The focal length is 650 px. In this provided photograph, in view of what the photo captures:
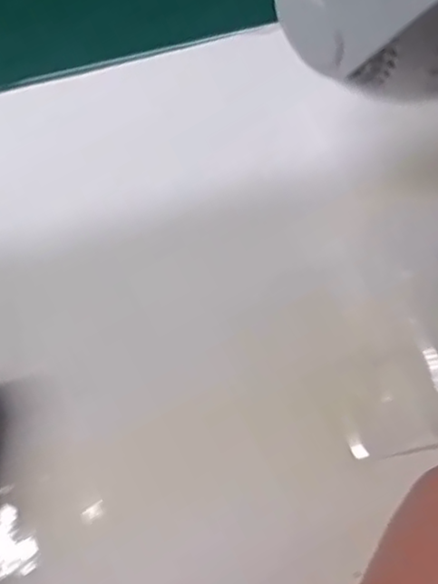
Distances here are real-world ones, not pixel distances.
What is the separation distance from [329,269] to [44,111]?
7.45 inches

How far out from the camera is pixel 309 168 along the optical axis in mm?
369

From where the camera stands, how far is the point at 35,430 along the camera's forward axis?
302mm

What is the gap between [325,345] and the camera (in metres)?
0.318

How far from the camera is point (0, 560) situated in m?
0.269

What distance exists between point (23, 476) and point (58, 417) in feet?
0.104

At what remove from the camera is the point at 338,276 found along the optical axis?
332mm

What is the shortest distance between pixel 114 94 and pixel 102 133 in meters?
0.027

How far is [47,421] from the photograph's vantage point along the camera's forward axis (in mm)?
306

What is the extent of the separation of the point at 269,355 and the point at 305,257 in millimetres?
56

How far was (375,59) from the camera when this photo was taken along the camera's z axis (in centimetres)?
24.3

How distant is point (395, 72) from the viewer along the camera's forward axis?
0.245m

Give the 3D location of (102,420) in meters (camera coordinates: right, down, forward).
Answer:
(-0.056, 0.060, 0.312)

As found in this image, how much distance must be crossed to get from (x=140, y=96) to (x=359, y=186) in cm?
13.9

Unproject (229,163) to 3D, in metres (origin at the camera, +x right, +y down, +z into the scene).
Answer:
(0.006, -0.075, 0.371)

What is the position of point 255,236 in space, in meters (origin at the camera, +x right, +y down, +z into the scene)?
(0.019, -0.032, 0.355)

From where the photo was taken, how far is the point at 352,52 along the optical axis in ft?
0.795

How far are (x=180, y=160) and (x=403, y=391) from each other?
0.176m
